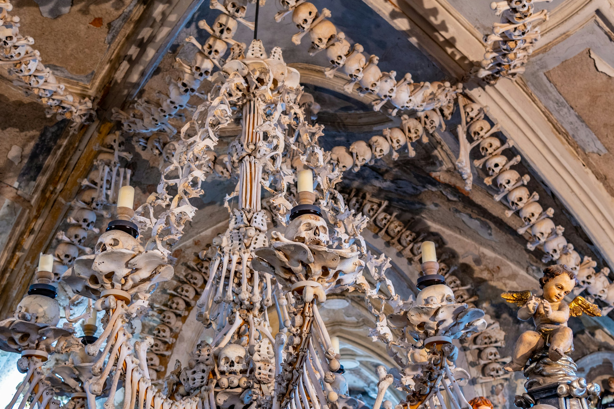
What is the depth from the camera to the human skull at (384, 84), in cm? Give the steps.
Edge pixels: (384, 71), (384, 98)
True size across the line of sight ≈ 13.6 cm
Size in the image = 98 - 71 = 27 px
Focal length ≈ 720 px
Depth = focal length * true size / size in the image = 720 * 13.6 / 27 = 362.7 cm
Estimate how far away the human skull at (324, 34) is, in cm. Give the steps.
Edge pixels: (332, 23), (310, 50)
True size across the line of sight ≈ 16.2 cm
Size in the image = sqrt((332 - 310)^2 + (50 - 23)^2) = 35 px
Depth = focal length * true size / size in the image = 720 * 16.2 / 35 = 333.3 cm
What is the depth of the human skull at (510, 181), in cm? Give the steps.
Edge pixels: (498, 188), (528, 175)
True size across the line of sight ≈ 18.8 cm
Size in the image = sqrt((528 - 498)^2 + (188 - 175)^2) = 33 px
Depth = focal length * true size / size in the image = 720 * 18.8 / 33 = 410.2 cm
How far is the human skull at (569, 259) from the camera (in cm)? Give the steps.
Edge pixels: (569, 243), (558, 264)
True size across the line of sight ≈ 13.4 cm
Size in the image = sqrt((569 - 558)^2 + (264 - 243)^2) = 24 px
Depth = focal length * true size / size in the image = 720 * 13.4 / 24 = 402.0 cm
